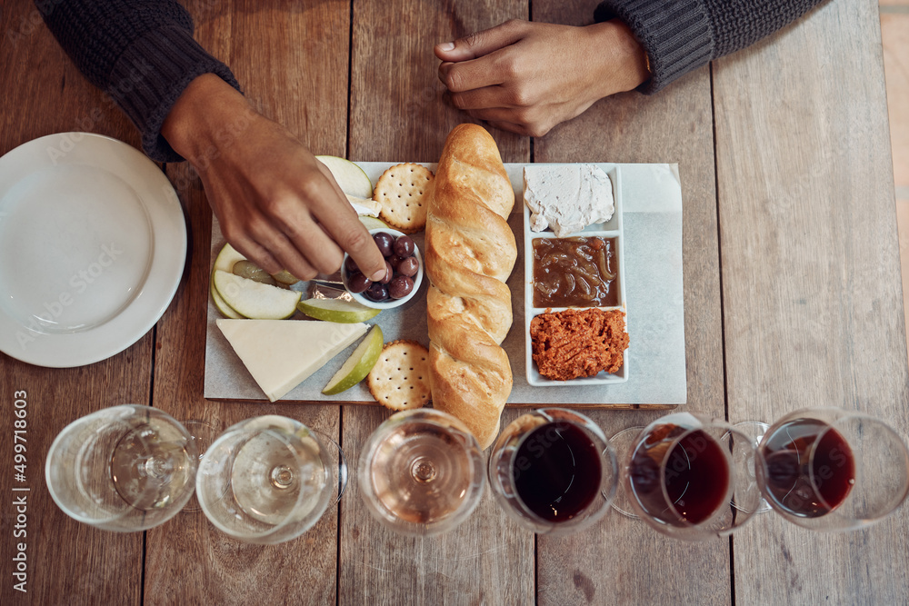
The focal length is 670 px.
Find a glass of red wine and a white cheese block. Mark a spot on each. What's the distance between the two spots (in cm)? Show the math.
Glass of red wine: pixel (691, 476), depth ≈ 44.6 cm
White cheese block: pixel (286, 349), depth ≈ 53.6 cm
Offset across the image ≈ 30.4 cm
Depth offset = 53.6 − 44.6 = 9.0 cm
Straight-line distance = √(offset across the image² + depth offset²) = √(30.4² + 9.0²) = 31.7 cm
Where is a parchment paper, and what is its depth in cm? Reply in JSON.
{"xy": [641, 300], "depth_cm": 55.1}
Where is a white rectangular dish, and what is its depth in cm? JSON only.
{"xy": [528, 288], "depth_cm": 52.4}
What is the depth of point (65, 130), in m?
0.578
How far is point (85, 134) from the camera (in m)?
0.554
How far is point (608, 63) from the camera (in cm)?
53.8
